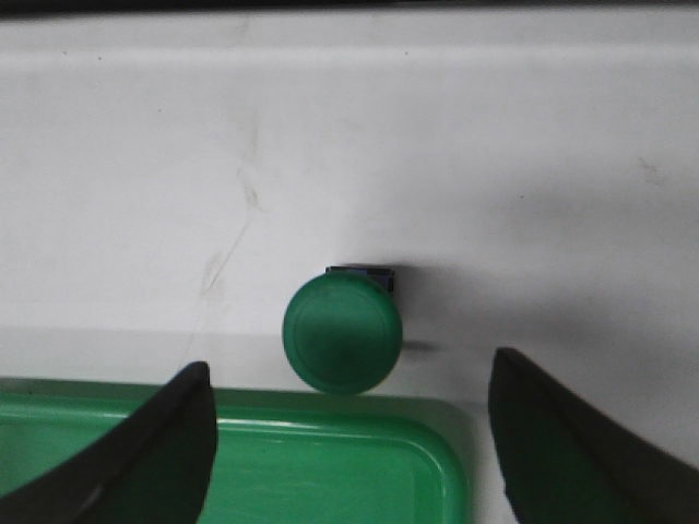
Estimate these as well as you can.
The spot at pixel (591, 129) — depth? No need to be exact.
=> Roughly 24 cm
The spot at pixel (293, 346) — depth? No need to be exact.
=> Roughly 17 cm
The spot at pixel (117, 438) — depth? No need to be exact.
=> Roughly 8 cm
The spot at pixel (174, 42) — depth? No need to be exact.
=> Roughly 26 cm
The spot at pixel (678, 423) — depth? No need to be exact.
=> Roughly 23 cm
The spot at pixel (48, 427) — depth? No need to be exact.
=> Roughly 26 cm
